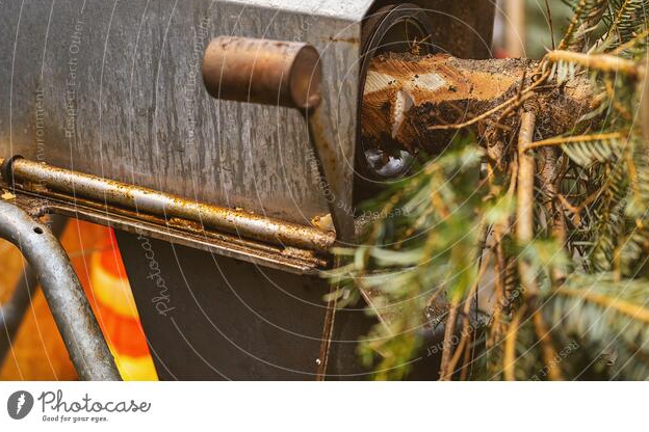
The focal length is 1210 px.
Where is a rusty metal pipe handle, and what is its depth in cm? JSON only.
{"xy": [263, 72], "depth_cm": 100.3}
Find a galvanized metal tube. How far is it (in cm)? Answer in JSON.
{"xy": [167, 205], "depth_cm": 121.3}
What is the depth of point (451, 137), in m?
1.20
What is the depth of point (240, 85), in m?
1.01
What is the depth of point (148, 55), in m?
1.21
